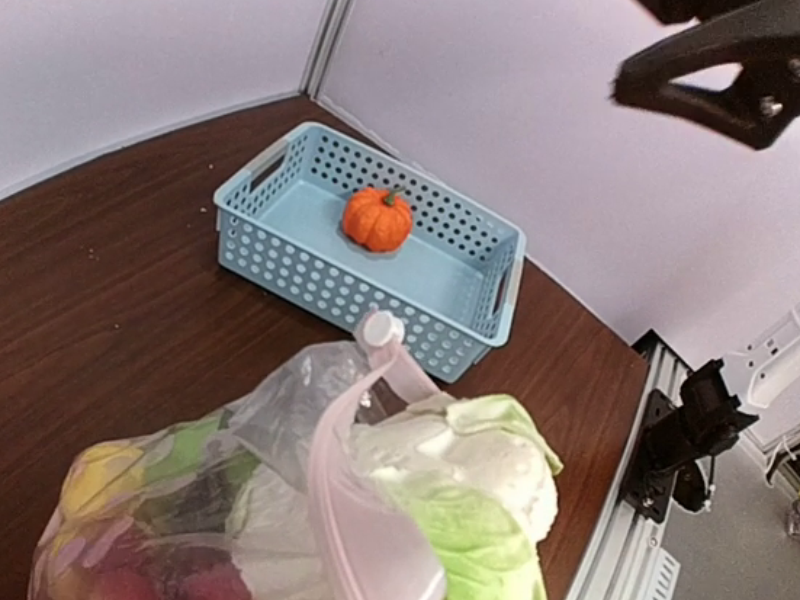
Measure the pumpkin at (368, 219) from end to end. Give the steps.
Real size: about 7.6 cm
Edge pixels: (343, 218), (411, 222)
Size in the image = sqrt((411 - 343)^2 + (222 - 218)^2) = 68 px
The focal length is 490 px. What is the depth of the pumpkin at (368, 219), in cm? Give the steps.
Depth = focal length * real size / size in the image = 490 * 7.6 / 68 = 54.8 cm
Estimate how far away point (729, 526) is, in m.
0.511
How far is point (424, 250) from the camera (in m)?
0.594
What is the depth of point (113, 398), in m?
0.347
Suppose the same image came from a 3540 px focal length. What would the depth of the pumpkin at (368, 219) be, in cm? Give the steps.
Depth = focal length * real size / size in the image = 3540 * 7.6 / 68 = 395.6 cm
